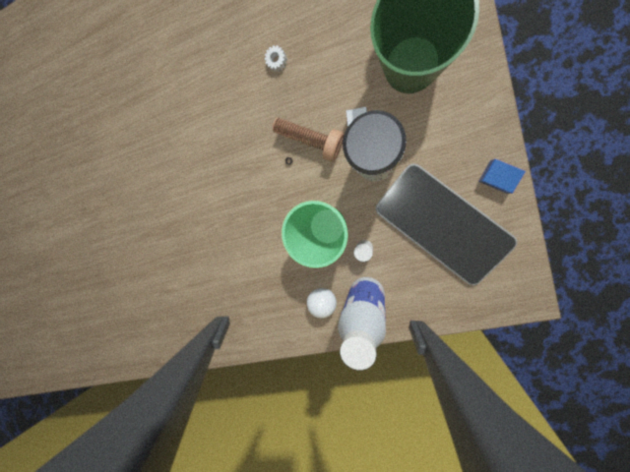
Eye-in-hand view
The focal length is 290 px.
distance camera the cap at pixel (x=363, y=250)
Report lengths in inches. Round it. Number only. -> 14
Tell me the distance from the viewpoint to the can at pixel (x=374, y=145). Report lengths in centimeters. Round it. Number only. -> 24
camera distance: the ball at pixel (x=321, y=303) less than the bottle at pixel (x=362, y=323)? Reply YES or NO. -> NO
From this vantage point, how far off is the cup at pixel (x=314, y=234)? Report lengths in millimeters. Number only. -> 397
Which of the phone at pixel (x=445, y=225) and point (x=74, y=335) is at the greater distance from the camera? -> point (x=74, y=335)
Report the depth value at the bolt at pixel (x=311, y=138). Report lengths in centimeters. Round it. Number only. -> 36
